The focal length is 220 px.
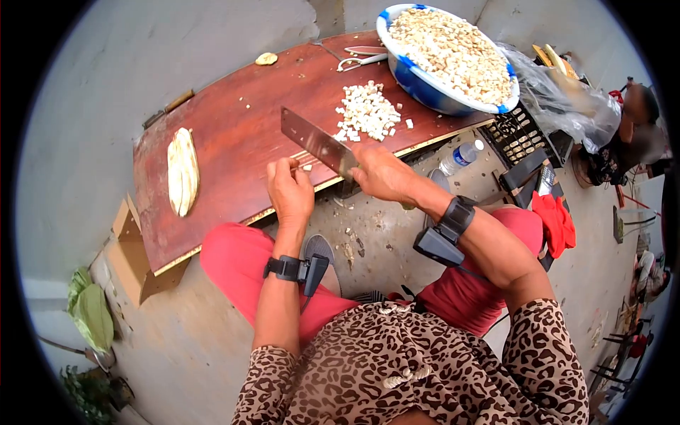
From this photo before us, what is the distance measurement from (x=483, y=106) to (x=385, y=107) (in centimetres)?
20.9

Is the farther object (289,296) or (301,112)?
(301,112)

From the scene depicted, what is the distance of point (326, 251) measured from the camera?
2.073ft

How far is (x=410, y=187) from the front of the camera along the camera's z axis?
0.27 metres

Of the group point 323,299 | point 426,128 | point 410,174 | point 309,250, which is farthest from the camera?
point 309,250

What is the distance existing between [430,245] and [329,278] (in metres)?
0.39

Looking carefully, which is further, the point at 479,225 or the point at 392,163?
the point at 392,163

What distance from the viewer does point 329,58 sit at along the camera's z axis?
1.418ft

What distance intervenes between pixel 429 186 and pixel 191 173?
0.45 meters

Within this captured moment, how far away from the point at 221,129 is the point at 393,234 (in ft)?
1.89

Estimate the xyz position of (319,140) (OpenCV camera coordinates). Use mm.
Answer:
(-58, -161, 428)

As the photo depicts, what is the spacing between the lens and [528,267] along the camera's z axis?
0.666 ft

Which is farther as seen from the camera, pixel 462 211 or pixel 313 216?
pixel 313 216

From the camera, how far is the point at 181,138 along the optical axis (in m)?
0.37

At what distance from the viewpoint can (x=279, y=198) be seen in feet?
1.05

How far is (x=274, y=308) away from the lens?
291 millimetres

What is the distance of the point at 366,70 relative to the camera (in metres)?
0.44

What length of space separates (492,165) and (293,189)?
0.82 meters

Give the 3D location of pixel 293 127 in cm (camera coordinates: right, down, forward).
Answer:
(-10.2, -17.0, 36.9)

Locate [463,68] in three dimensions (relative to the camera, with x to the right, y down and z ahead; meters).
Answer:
(0.236, -0.306, 0.318)

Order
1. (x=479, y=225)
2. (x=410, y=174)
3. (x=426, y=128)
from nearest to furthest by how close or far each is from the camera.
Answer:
(x=479, y=225) < (x=410, y=174) < (x=426, y=128)

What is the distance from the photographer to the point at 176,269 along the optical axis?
1.960ft

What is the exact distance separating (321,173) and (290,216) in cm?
12.6
